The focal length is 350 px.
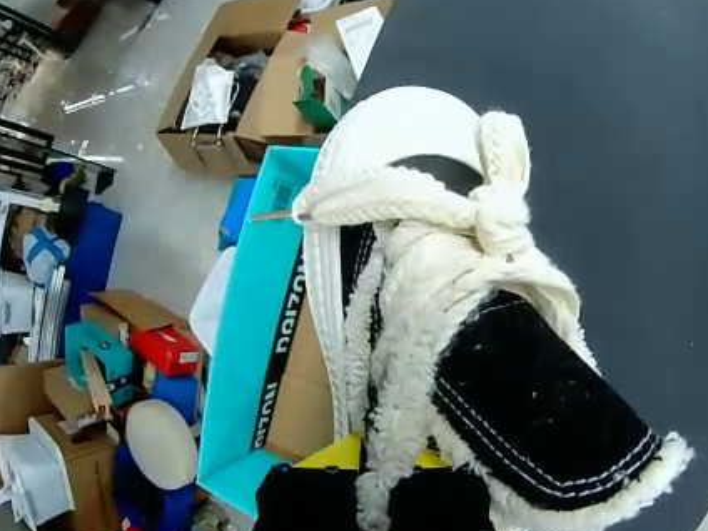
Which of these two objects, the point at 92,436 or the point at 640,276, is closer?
the point at 640,276

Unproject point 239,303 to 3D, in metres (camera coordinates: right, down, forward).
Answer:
(-0.105, 0.033, 0.312)

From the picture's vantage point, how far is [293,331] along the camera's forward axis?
0.408 meters

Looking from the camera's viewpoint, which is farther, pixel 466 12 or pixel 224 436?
pixel 466 12

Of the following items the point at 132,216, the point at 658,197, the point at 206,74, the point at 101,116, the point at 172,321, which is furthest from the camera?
the point at 101,116

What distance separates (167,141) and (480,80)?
122.9 centimetres

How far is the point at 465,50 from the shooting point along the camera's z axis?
1.325 feet

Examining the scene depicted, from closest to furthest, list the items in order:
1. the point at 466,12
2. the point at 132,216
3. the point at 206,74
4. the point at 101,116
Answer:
1. the point at 466,12
2. the point at 206,74
3. the point at 132,216
4. the point at 101,116

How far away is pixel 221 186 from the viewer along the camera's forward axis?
1.471 meters

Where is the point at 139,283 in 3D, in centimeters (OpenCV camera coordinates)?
(-112.3, 6.2, 160.3)

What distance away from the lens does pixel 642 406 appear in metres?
0.285

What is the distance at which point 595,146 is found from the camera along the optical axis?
338 millimetres

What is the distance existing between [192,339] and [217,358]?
1167mm

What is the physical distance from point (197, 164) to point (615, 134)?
1343 millimetres

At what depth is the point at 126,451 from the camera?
3.502ft

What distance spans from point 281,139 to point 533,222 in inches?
30.93

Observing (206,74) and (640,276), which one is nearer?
(640,276)

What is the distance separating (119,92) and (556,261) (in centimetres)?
286.8

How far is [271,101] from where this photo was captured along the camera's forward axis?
0.941 metres

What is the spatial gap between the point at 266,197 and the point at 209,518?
1.476 meters

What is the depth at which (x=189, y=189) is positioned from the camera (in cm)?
154.2

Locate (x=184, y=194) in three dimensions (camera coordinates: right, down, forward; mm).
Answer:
(-817, -358, 1549)

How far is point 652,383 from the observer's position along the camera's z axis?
0.284 meters
